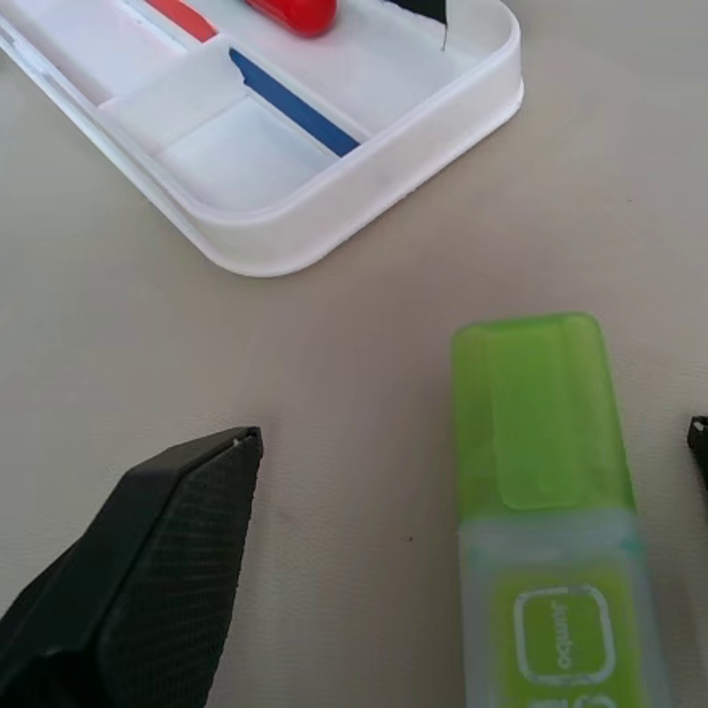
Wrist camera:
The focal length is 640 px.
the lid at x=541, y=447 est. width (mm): 22
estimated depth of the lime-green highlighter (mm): 71
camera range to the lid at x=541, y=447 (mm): 84
